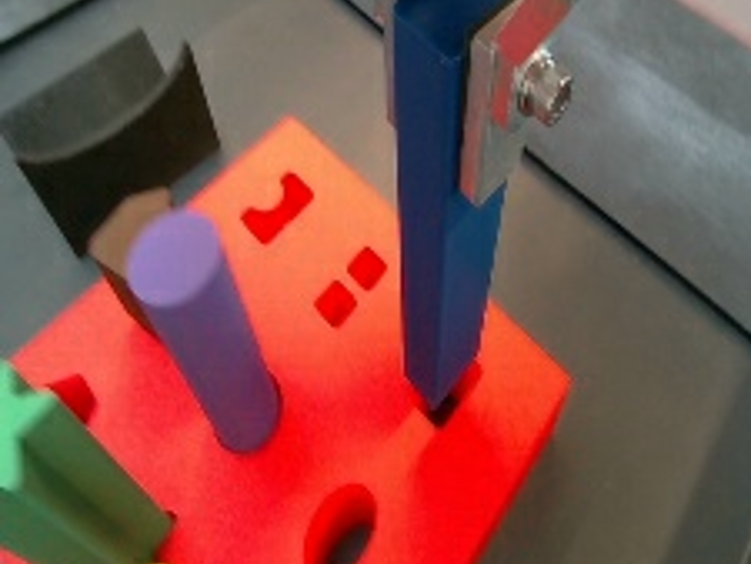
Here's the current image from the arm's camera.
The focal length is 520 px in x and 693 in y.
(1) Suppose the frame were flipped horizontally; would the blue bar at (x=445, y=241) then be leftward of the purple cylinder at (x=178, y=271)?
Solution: Yes
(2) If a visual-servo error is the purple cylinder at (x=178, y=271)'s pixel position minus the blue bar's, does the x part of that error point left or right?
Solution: Left
